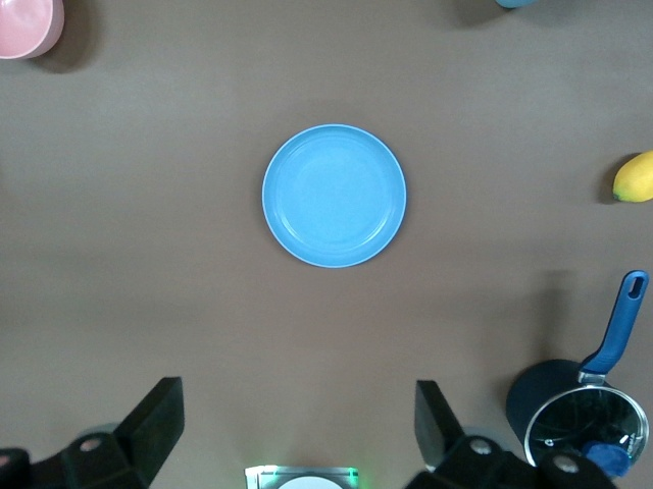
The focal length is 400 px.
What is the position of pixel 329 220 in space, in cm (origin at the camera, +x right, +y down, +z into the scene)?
(0.0, -3.6, 56.3)

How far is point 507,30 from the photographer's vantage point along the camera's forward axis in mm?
508

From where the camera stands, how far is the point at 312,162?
0.547 metres

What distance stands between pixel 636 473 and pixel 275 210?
0.708 metres

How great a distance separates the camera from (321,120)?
53.9cm

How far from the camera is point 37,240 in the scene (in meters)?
0.587

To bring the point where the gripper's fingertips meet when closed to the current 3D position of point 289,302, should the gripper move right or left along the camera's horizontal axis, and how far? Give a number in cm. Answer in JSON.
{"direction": "left", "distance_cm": 5.0}

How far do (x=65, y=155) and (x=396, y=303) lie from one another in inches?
20.66

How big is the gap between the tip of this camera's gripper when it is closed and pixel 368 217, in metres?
0.415

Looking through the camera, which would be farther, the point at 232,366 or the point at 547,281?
the point at 232,366

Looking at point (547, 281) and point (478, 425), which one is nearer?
point (547, 281)

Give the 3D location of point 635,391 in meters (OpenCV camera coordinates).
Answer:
(0.481, 0.229, 0.615)

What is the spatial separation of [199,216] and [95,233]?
0.161m

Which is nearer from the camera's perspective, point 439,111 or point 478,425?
point 439,111

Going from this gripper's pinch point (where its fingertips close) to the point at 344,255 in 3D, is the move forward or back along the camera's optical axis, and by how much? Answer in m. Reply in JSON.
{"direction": "forward", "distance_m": 0.405}

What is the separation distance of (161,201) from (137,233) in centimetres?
6.4

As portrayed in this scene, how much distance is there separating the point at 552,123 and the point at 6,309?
2.807ft

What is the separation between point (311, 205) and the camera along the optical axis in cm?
55.9

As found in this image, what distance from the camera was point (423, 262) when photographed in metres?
0.581

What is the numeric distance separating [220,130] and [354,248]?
24.8cm

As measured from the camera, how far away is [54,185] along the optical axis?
56.8 centimetres

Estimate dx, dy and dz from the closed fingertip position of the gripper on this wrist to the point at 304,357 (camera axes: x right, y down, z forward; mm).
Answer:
(-28, 114, 455)

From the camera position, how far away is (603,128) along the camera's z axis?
1.748ft

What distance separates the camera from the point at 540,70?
20.41 inches

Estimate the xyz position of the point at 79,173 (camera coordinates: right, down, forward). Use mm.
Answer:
(-360, -104, 563)
